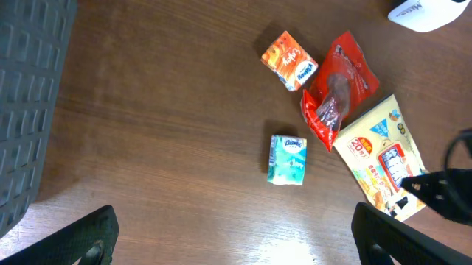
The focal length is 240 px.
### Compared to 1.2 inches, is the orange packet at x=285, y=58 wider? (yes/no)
Yes

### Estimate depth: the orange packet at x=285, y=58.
13.8 inches

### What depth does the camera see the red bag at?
14.4 inches

